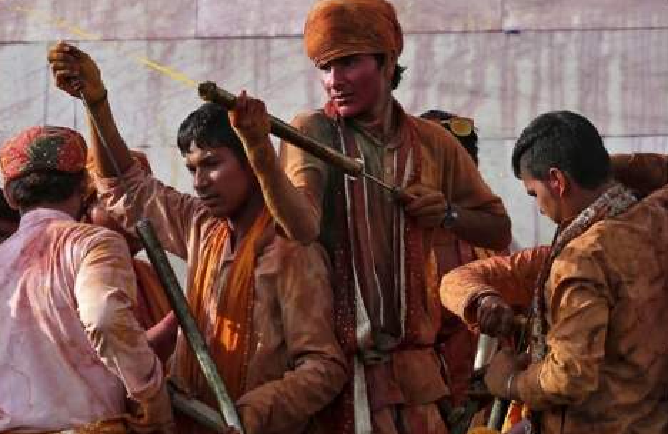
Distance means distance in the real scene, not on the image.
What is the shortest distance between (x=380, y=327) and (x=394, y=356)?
4.4 inches

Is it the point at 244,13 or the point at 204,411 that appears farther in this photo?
the point at 244,13

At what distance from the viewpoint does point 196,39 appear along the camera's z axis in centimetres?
1572

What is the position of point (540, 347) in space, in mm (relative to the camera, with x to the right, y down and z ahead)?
(625, 396, 11643)

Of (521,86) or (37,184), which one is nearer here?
(37,184)

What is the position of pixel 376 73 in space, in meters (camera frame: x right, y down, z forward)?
(0.14, -0.48, 12.92)

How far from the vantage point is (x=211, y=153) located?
41.2 ft

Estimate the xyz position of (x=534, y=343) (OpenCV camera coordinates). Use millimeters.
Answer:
(611, 385, 11706)

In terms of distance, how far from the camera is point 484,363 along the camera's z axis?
41.4ft

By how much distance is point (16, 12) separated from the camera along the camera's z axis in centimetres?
1602

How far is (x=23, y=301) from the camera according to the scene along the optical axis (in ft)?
38.9

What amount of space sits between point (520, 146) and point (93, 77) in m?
1.49

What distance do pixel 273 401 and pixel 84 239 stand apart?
0.78 metres

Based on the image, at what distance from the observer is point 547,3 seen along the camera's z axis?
15.5 meters

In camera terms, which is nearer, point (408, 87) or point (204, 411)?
point (204, 411)

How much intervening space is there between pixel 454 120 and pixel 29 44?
8.19ft

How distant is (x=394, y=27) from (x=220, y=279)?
116 centimetres

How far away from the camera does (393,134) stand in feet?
42.7

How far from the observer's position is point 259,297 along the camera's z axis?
12.4m

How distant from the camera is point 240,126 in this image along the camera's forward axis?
1179 centimetres

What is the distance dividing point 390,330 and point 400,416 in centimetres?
30
